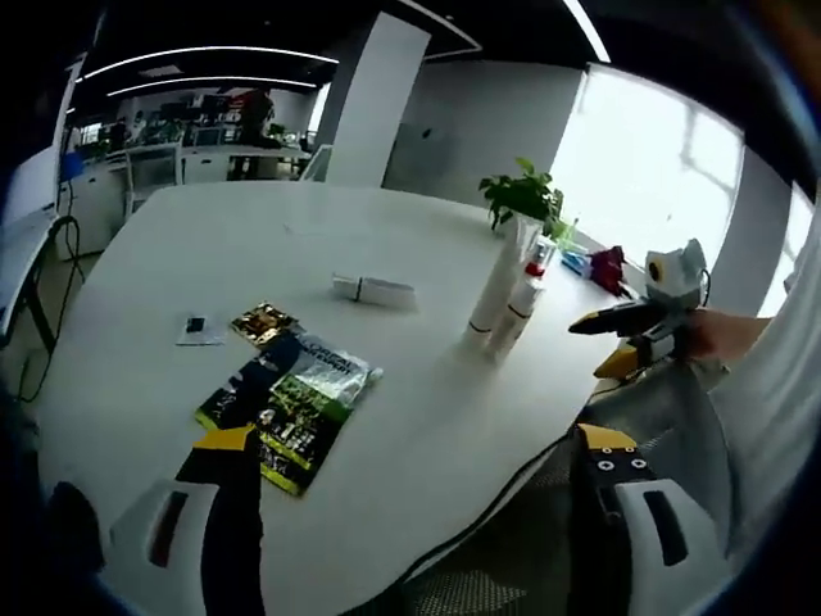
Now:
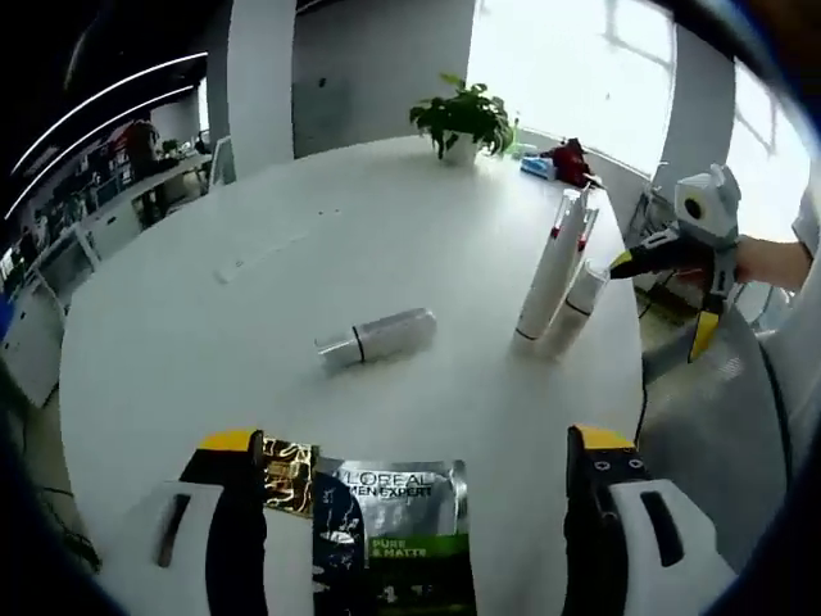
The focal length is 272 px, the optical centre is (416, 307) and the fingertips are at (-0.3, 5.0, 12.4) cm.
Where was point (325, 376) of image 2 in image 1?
[328, 298]
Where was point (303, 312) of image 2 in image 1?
[334, 266]
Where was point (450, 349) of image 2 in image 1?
[420, 320]
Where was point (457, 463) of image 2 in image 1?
[379, 369]
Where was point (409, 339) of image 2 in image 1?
[394, 301]
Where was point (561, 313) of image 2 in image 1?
[503, 315]
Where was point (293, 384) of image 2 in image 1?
[305, 291]
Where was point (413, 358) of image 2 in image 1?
[392, 314]
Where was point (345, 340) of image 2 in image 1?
[352, 280]
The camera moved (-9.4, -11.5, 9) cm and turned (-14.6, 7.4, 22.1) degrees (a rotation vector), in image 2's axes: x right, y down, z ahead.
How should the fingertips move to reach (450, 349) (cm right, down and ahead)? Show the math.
In image 1: (420, 320)
Lens distortion: small
Corrected for the turn = (420, 320) rotated by (14.6, -7.4, -22.1) degrees = (376, 256)
Shift in y = 256 - 349 = -93 px
Pixels from centre = 256 - 307 = -51 px
Depth = (focal length * move down - pixels from centre * move ahead) / shift = (272 * (-11.5) - (-51) * 9) / (-93) = (-3128 - (-459)) / (-93) = -2669 / (-93) = 28.7 cm
Right of the camera = (x - centre x) * depth / focal length = (450 - 416) * 28.7 / 272 = 3.6 cm
Down from the camera = (y - centre y) * depth / focal length = (349 - 307) * 28.7 / 272 = 4.4 cm
From the fingertips = (right, down, depth) - fingertips = (3.6, 4.4, 28.7) - (-0.3, 5.0, 12.4) = (3.9, -0.6, 16.3) cm
Between the fingers? no
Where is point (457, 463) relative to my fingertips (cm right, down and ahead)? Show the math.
In image 1: (379, 369)
Lens distortion: too large to triangulate
Depth by eye: about 19.5 cm
Right of the camera: about 3.4 cm
Down from the camera: about 12.8 cm
From the fingertips = (right, down, depth) - fingertips = (3.4, 12.8, 19.5) - (-0.3, 5.0, 12.4) = (3.7, 7.8, 7.1) cm
Between the fingers? no
